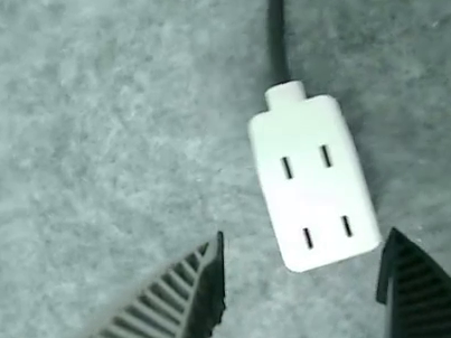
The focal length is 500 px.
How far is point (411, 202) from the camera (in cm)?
16.9
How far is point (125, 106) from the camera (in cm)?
17.4
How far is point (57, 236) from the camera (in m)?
0.184
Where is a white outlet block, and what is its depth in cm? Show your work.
Position in the image: (313, 181)
Endpoints: (283, 84), (336, 261)
Span in pixels = √((336 − 283)² + (261 − 84)²) = 185 px
Actual span ≈ 5.4 cm
Depth = focal length × actual span / span in pixels = 500 × 5.4 / 185 = 14.6 cm
